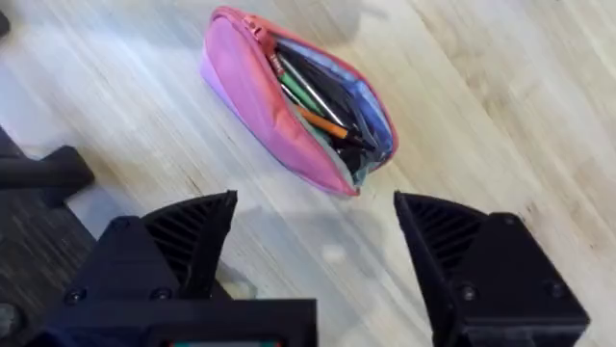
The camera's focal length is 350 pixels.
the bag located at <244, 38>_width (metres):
0.109
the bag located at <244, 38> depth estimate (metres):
0.311
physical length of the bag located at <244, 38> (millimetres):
226
